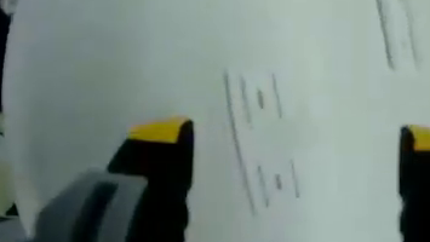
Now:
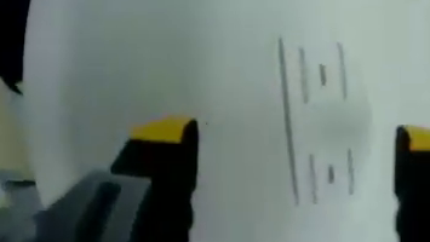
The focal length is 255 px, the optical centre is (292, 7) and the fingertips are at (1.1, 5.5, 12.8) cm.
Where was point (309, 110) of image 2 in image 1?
[253, 128]
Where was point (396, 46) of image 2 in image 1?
[322, 74]
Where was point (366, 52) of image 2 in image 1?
[296, 80]
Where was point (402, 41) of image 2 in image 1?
[328, 70]
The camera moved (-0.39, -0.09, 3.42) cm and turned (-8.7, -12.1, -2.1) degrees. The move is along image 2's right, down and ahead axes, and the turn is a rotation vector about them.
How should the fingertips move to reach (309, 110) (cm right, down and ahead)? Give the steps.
In image 1: (253, 128)
Lens distortion: too large to triangulate
Depth by eye: about 12.7 cm
Right of the camera: about 0.9 cm
Down from the camera: about 5.5 cm
Offset = (right, down, depth) - fingertips = (0.9, 5.5, 12.7) - (1.1, 5.5, 12.8) = (-0.2, 0.0, -0.1) cm
Between the fingers? yes
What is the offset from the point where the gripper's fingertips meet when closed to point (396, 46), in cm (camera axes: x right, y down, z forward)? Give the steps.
In image 1: (322, 74)
Lens distortion: too large to triangulate
Depth by eye: about 14.3 cm
Right of the camera: about 6.2 cm
Down from the camera: about 2.3 cm
Offset = (right, down, depth) - fingertips = (6.2, 2.3, 14.3) - (1.1, 5.5, 12.8) = (5.1, -3.2, 1.5) cm
Between the fingers? no
